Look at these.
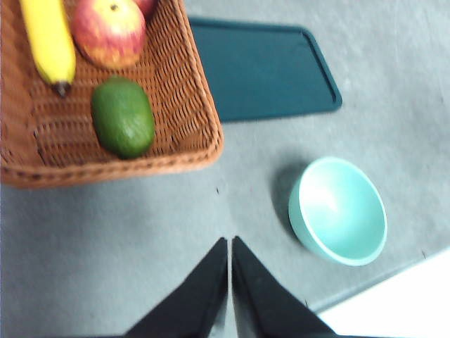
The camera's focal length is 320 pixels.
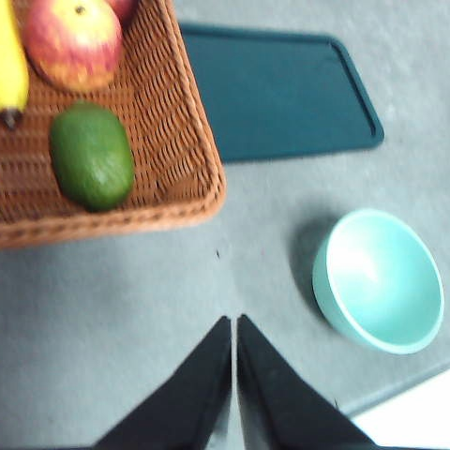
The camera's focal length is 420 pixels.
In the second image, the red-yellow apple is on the left.
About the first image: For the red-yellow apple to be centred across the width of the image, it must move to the right.
